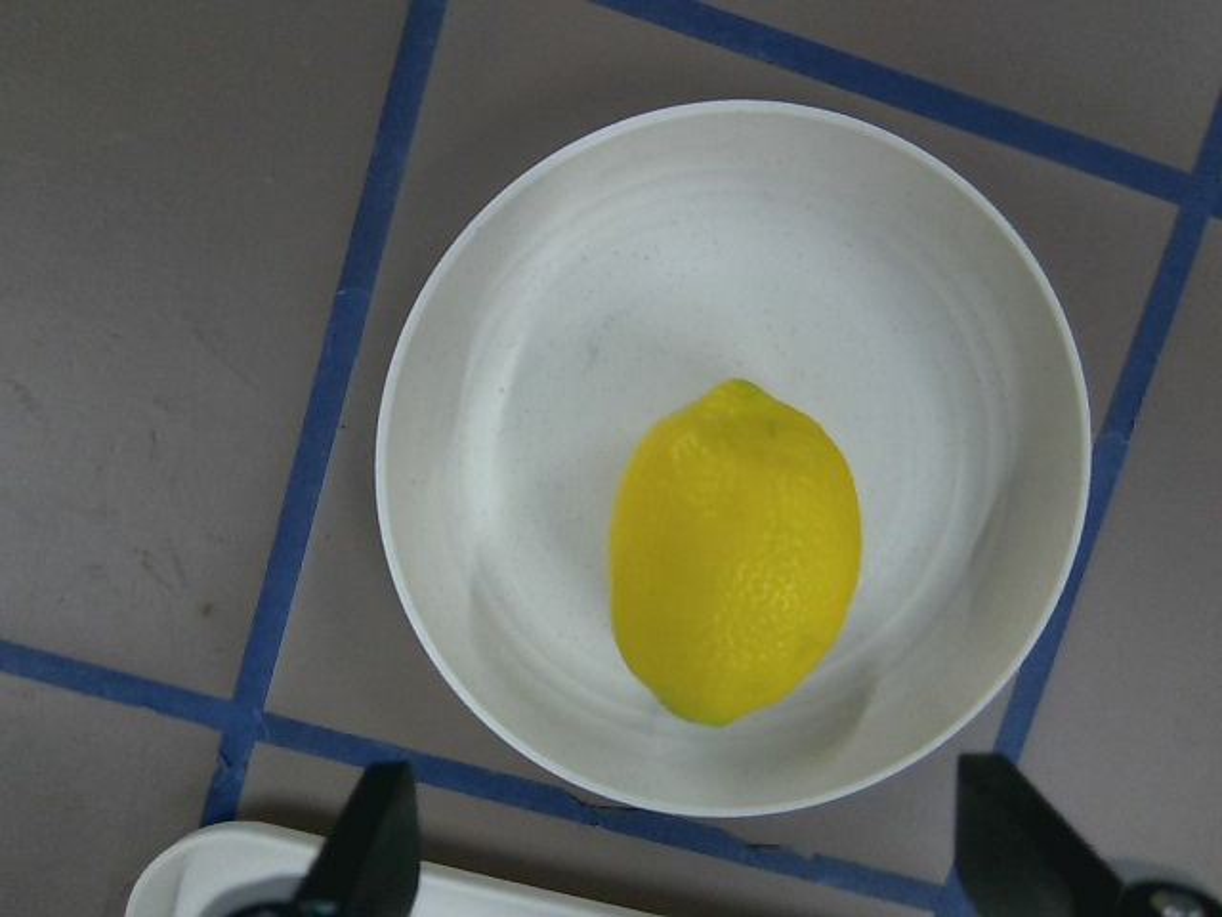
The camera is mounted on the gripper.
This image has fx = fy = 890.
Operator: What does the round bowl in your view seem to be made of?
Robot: Probably plastic
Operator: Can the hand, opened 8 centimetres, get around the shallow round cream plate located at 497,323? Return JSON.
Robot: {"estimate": false}
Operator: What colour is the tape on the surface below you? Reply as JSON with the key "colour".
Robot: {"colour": "blue"}
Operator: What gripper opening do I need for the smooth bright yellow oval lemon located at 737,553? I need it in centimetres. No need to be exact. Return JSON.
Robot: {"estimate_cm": 7}
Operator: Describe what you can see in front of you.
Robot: A lemon sits in a round white bowl on a grey-brown surface marked with a grid of blue tape, with part of another white container and the dark gripper fingers at the bottom edge.
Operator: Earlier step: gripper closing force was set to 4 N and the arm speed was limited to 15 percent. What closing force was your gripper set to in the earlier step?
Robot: The gripper closing force was set to 4 N.
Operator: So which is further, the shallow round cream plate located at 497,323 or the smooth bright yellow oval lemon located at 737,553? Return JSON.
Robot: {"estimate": "shallow round cream plate"}
